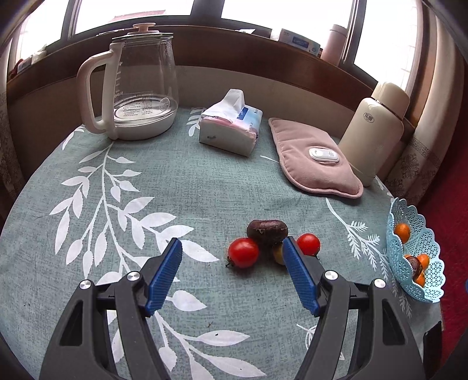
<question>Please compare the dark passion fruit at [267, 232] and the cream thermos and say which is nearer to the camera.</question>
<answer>dark passion fruit</answer>
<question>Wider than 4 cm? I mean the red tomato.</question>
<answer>No.</answer>
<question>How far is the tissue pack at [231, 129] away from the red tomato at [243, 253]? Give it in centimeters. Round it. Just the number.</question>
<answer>19</answer>
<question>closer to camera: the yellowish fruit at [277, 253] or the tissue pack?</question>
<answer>yellowish fruit</answer>
